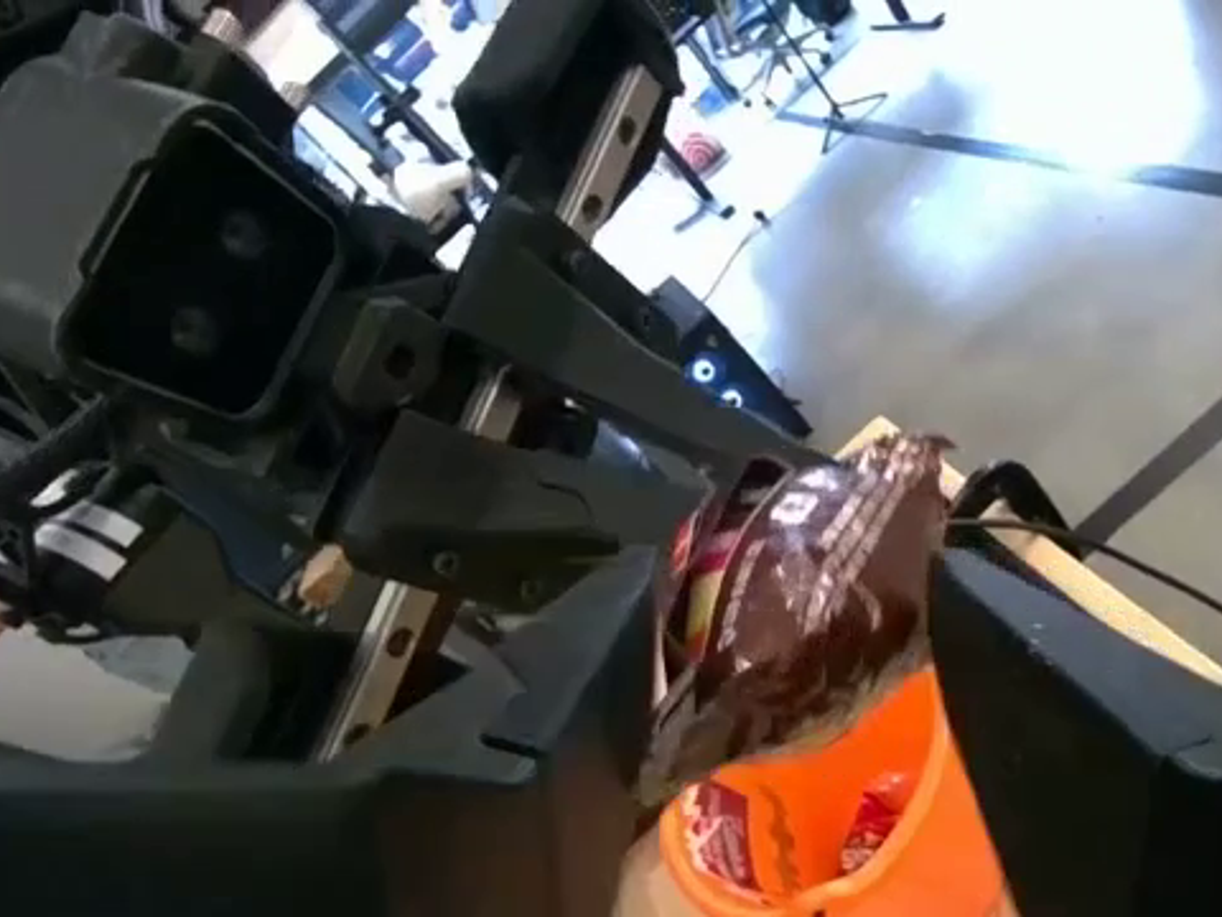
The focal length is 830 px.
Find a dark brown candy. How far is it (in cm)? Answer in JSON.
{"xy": [818, 635], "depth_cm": 10.4}
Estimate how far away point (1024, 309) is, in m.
2.170
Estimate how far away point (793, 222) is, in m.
3.651
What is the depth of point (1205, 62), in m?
2.396
